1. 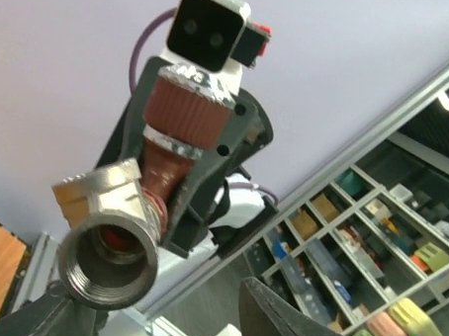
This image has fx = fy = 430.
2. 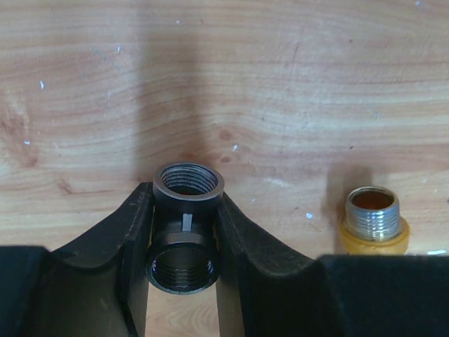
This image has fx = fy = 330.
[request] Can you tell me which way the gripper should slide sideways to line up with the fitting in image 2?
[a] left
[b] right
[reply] b
